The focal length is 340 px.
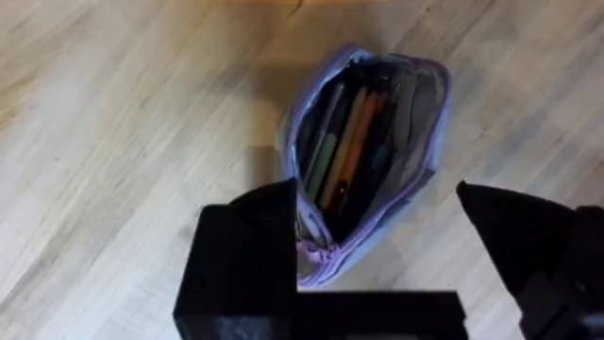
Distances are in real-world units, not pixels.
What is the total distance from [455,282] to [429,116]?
19.7 centimetres

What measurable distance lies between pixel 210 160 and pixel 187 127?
3.7 cm

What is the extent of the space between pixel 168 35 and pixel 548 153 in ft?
1.261

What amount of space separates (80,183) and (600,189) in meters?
0.519

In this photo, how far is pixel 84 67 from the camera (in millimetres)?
316

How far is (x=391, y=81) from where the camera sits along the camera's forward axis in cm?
29.5

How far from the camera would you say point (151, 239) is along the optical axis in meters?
0.343

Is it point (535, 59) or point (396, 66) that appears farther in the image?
point (535, 59)

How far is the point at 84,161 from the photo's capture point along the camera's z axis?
330 millimetres

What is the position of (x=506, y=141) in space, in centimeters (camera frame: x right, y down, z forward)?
(20.5, -3.2, 34.0)

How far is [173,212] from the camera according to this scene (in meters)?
0.340

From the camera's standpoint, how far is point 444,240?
1.156 ft

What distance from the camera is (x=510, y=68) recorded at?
0.329m

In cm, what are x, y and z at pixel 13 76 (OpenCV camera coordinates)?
(-26.2, -8.9, 31.5)

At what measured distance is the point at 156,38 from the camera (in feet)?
1.029

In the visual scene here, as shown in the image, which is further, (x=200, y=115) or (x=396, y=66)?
(x=200, y=115)

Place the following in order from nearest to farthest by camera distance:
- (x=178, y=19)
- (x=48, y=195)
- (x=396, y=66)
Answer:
(x=396, y=66), (x=178, y=19), (x=48, y=195)

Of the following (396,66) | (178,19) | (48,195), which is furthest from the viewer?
(48,195)

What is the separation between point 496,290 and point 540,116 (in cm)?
18.3

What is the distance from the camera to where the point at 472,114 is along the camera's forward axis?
33.5 cm

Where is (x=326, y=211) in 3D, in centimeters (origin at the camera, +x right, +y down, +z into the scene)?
(2.3, 3.2, 29.5)

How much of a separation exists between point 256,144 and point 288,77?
69 mm

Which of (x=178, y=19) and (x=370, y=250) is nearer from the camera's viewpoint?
(x=178, y=19)
